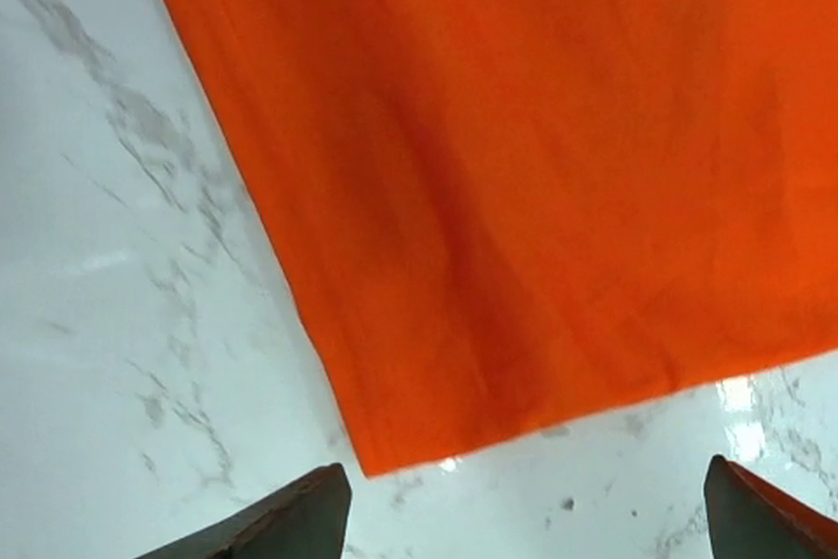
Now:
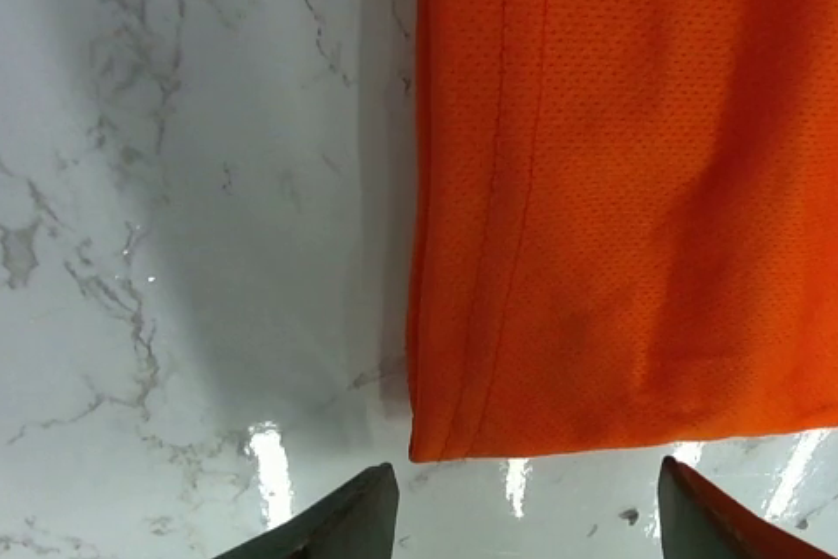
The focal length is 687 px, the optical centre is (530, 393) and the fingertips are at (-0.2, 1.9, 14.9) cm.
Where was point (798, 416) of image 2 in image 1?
[622, 391]
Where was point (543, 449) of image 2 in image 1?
[448, 453]
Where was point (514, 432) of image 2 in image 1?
[420, 443]
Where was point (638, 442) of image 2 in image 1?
[509, 435]
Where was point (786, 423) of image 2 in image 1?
[616, 397]
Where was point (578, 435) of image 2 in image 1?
[465, 439]
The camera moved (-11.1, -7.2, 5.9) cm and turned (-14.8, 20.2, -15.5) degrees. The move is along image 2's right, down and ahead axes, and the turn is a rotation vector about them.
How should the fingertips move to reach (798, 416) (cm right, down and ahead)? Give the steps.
Same point in image 1: (622, 391)
Lens distortion: small
Corrected for the turn = (622, 391) rotated by (14.8, -20.2, 15.5) degrees = (400, 201)
Disparity in x = 400 - 798 = -398 px
Pixels from centre = 400 - 530 = -130 px
Depth = (focal length * move right - pixels from centre * move ahead) / disparity = (687 * (-11.1) - (-130) * 5.9) / (-398) = (-7625.7 - (-767)) / (-398) = -6858.7 / (-398) = 17.2 cm
Right of the camera = (x - centre x) * depth / focal length = (798 - 530) * 17.2 / 687 = 6.7 cm
Down from the camera = (y - centre y) * depth / focal length = (416 - 393) * 17.2 / 687 = 0.6 cm
From the fingertips = (right, down, depth) - fingertips = (6.7, 0.6, 17.2) - (-0.2, 1.9, 14.9) = (6.9, -1.3, 2.3) cm
Is that point where the fingertips would close? no
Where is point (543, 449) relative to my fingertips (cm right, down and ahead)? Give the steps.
Same point in image 1: (448, 453)
Lens distortion: small
Corrected for the turn = (448, 453) rotated by (14.8, -20.2, 15.5) degrees = (188, 207)
Disparity in x = 188 - 543 = -355 px
Pixels from centre = 188 - 530 = -342 px
Depth = (focal length * move right - pixels from centre * move ahead) / disparity = (687 * (-11.1) - (-342) * 5.9) / (-355) = (-7625.7 - (-2017.8)) / (-355) = -5607.9 / (-355) = 15.8 cm
Right of the camera = (x - centre x) * depth / focal length = (543 - 530) * 15.8 / 687 = 0.3 cm
Down from the camera = (y - centre y) * depth / focal length = (449 - 393) * 15.8 / 687 = 1.3 cm
From the fingertips = (right, down, depth) - fingertips = (0.3, 1.3, 15.8) - (-0.2, 1.9, 14.9) = (0.5, -0.6, 0.9) cm
Is that point where the fingertips would close? maybe
